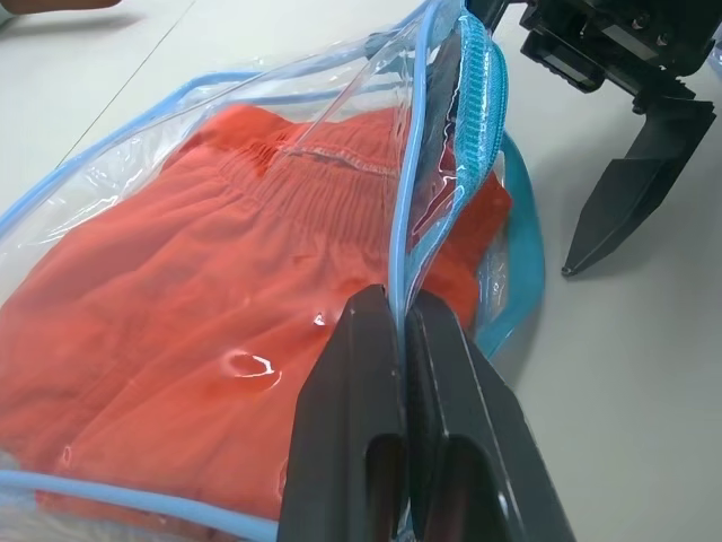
Given 20 centimetres, is the surface at (449, 210) nearer the camera than that?
=> yes
Depth estimate for the surface at (58, 399), please.
=> about 13.8 centimetres
The surface at (696, 133) is how far from the camera?
=> about 15.6 centimetres
If you measured straight from the surface at (58, 399) to the surface at (667, 256) with a ruler, what would you get?
=> about 21.5 centimetres
What distance is the surface at (667, 256) from the camera at?
=> about 16.3 centimetres
What's the distance to the surface at (499, 267) from the camera position?
=> about 17.4 centimetres
